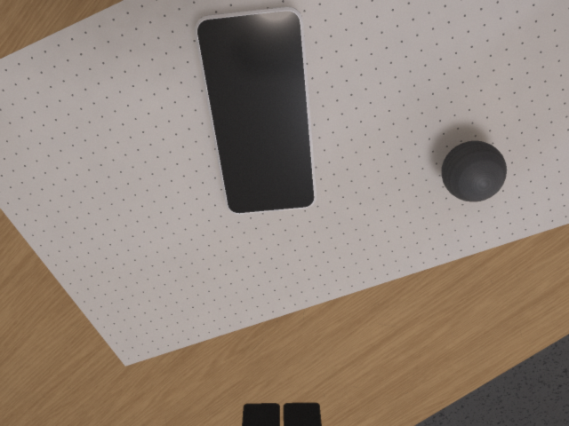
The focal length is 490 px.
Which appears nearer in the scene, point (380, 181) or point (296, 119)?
point (296, 119)

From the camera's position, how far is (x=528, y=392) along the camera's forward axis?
1355 millimetres

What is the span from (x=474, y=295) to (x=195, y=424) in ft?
1.00

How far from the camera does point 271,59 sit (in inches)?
12.57

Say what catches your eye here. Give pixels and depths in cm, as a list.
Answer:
- ball (474,171): 32.4 cm
- phone (259,107): 33.5 cm

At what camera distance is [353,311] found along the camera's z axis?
1.422 feet

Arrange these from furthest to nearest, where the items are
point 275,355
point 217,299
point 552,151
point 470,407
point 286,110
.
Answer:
point 470,407 > point 275,355 > point 217,299 > point 552,151 > point 286,110

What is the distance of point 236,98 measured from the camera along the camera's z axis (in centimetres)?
33.2

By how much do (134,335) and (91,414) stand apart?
12.2cm

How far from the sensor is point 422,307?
0.43 metres

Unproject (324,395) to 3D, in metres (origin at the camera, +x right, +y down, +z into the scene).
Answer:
(0.040, 0.180, 0.485)

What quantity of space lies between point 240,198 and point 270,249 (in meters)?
0.06

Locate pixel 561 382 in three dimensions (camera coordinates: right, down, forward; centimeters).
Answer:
(75.2, 46.0, 133.6)

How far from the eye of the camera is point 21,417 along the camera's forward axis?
49.8 centimetres

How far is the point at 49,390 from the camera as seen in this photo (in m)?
0.48

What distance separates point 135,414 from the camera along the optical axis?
0.50 metres

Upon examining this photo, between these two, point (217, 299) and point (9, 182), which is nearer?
point (9, 182)

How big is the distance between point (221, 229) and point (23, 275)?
175 mm
